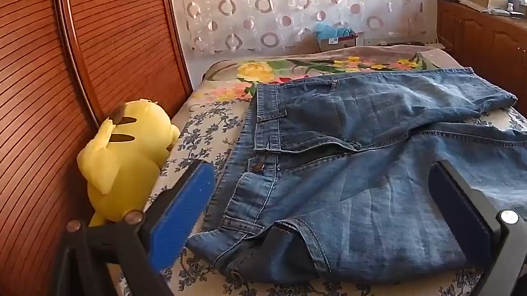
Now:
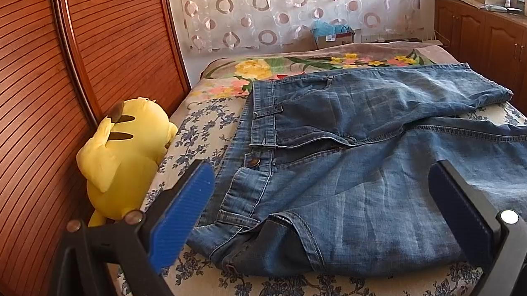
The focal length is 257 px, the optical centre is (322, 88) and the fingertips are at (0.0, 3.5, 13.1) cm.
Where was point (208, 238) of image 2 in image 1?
[212, 244]
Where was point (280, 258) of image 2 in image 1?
[286, 265]
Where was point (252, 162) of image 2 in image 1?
[257, 167]
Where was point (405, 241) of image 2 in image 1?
[412, 247]
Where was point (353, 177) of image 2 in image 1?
[359, 182]
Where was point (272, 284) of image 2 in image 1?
[278, 291]
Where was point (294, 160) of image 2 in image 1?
[299, 165]
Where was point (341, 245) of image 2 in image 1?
[348, 252]
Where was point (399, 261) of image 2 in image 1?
[406, 268]
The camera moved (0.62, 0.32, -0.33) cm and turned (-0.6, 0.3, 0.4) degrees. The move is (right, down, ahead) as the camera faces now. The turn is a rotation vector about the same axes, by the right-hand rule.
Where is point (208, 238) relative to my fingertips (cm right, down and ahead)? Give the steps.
Same point in image 1: (212, 244)
Lens distortion: too large to triangulate
Estimated depth: about 22.8 cm
Right of the camera: about -12.6 cm
Down from the camera: about 16.6 cm
From the fingertips = (right, down, depth) - fingertips = (-12.6, 16.6, 22.8) - (0.0, 3.5, 13.1) = (-12.6, 13.1, 9.7) cm
Is that point where the fingertips would close? no
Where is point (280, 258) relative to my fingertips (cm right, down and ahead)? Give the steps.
Same point in image 1: (286, 265)
Lens distortion: too large to triangulate
Estimated depth: about 19.9 cm
Right of the camera: about -4.0 cm
Down from the camera: about 15.8 cm
From the fingertips = (right, down, depth) - fingertips = (-4.0, 15.8, 19.9) - (0.0, 3.5, 13.1) = (-4.0, 12.3, 6.8) cm
Is that point where the fingertips would close? no
